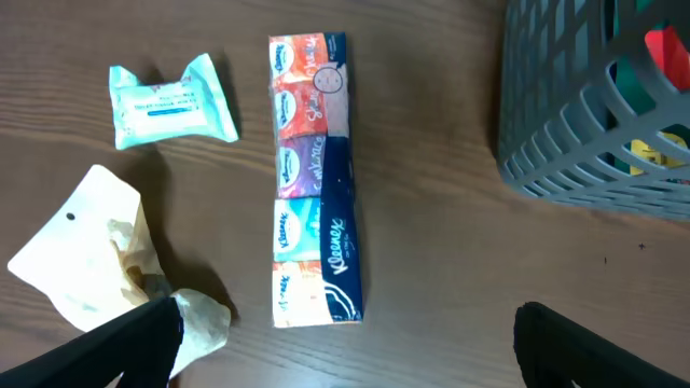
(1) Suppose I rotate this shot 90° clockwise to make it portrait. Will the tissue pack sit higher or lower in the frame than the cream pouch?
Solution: Lower.
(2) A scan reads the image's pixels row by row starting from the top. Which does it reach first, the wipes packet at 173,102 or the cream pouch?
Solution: The wipes packet.
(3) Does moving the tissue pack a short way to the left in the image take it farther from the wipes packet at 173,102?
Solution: No.
